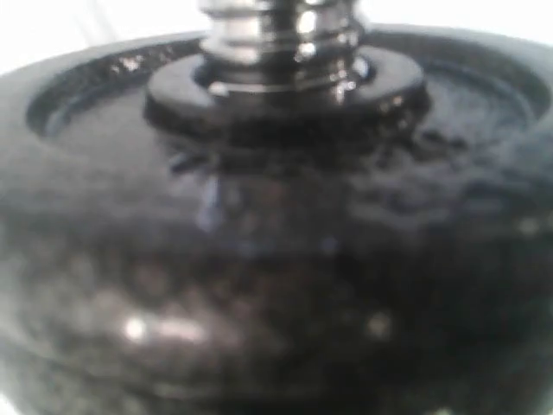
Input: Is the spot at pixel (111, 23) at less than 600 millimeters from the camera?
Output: Yes
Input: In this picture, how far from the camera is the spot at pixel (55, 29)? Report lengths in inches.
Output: Around 9.9 inches
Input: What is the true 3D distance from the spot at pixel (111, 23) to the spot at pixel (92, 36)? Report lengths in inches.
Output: Around 0.5 inches
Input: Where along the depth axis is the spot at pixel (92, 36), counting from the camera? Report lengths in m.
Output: Around 0.251 meters
